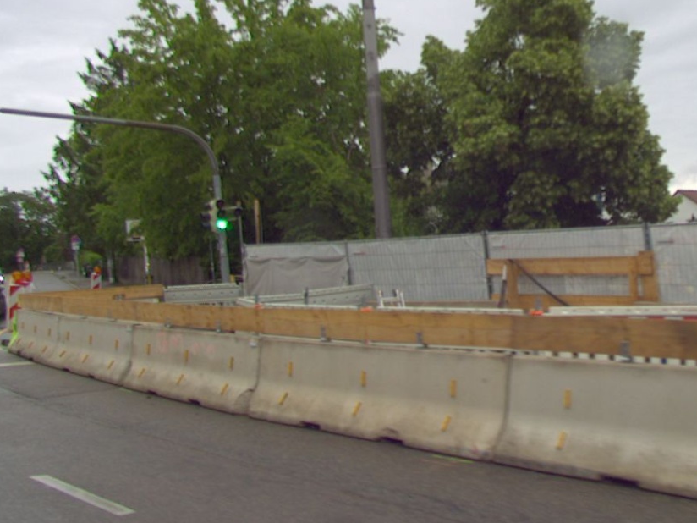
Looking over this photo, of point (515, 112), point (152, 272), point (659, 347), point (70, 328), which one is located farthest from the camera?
point (152, 272)

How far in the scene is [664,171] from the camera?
55.7ft

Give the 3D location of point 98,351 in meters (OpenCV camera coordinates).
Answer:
(-3.66, 1.30, 13.20)

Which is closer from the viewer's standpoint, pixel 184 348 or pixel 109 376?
pixel 184 348

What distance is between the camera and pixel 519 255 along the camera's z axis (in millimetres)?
14597

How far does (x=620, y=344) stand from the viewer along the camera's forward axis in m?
5.86

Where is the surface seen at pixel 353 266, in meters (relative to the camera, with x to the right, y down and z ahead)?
(0.13, 0.09, 17.48)

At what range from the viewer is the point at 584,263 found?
1333 centimetres

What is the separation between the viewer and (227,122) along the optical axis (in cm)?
3313

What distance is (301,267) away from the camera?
18.7m

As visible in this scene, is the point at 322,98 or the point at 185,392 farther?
the point at 322,98

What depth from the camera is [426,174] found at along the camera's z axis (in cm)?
1995

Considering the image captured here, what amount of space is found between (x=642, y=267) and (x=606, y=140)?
3.83 metres

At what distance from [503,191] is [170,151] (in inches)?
563

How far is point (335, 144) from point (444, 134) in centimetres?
830

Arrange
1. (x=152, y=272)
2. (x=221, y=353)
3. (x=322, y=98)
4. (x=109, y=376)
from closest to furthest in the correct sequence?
(x=221, y=353) → (x=109, y=376) → (x=322, y=98) → (x=152, y=272)

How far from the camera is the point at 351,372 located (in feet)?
26.2

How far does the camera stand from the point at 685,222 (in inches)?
462

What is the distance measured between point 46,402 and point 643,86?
11.3m

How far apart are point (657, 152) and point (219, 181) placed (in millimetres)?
16573

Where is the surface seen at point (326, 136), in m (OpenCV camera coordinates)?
(-0.65, -3.86, 27.21)

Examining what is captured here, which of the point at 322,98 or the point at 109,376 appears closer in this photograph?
the point at 109,376

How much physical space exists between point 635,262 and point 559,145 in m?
5.66
